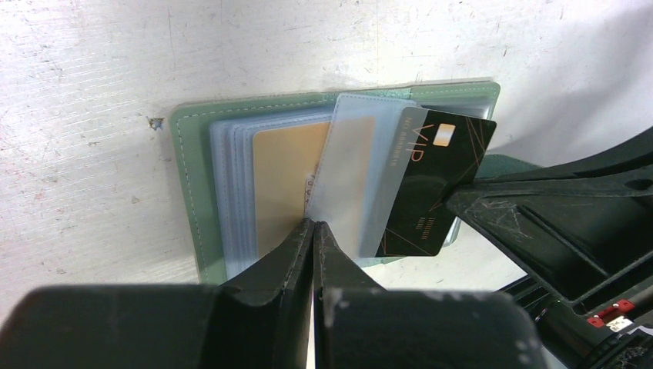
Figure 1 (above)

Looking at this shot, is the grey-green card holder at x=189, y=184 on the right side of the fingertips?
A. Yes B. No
B.

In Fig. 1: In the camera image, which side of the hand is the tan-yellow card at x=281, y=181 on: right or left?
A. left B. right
A.

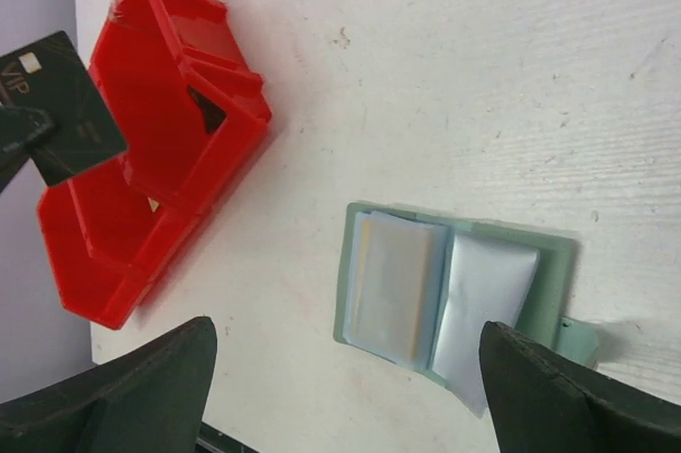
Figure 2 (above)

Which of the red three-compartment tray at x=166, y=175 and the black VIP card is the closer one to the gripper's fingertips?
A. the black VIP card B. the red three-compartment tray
A.

